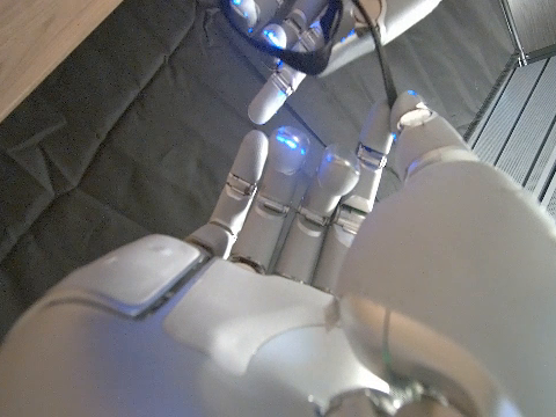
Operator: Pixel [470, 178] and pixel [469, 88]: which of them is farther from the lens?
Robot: Pixel [469, 88]
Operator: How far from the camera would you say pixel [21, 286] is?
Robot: 479 mm
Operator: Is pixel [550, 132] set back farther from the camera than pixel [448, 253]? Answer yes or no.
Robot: Yes
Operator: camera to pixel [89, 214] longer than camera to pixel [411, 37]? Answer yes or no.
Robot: No
